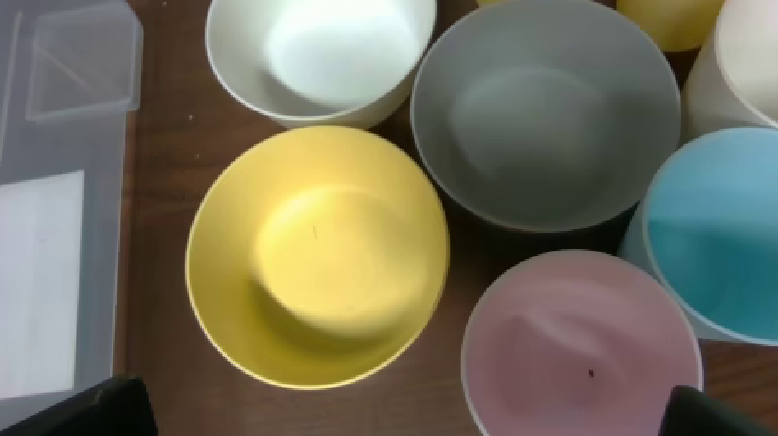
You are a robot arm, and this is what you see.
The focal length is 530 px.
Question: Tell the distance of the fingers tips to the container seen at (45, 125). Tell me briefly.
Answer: The gap is 327 millimetres.

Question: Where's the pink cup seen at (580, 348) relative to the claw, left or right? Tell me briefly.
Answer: Right, no doubt.

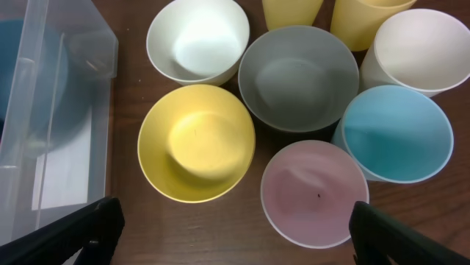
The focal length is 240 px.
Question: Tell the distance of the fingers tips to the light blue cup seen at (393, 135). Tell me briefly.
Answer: The gap is 211 millimetres.

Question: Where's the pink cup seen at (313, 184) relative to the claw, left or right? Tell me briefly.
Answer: Right, no doubt.

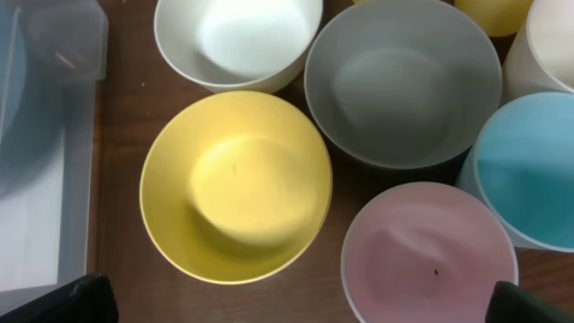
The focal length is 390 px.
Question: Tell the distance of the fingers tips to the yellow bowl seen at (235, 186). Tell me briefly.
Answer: The gap is 189 millimetres.

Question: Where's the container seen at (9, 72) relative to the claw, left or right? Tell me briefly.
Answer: Left, no doubt.

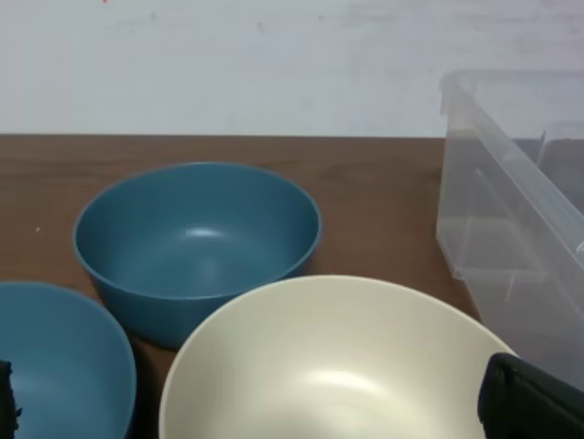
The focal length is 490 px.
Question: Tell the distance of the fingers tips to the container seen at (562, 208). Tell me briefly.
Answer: The gap is 180 millimetres.

